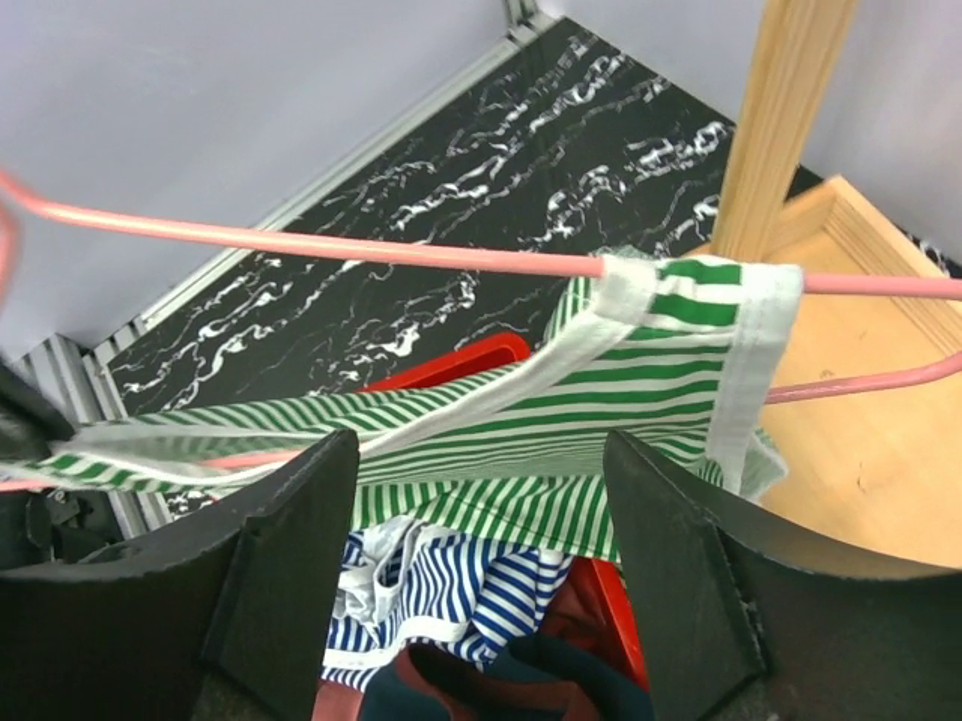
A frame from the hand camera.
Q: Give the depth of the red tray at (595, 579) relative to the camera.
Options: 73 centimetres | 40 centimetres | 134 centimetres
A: 40 centimetres
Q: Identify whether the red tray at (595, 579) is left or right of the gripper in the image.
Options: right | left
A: right
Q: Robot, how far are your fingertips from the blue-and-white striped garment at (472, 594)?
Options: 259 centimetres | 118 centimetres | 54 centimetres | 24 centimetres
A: 24 centimetres
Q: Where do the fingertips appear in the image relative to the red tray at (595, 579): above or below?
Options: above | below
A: above
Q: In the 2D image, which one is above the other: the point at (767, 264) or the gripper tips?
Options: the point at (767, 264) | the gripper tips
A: the point at (767, 264)
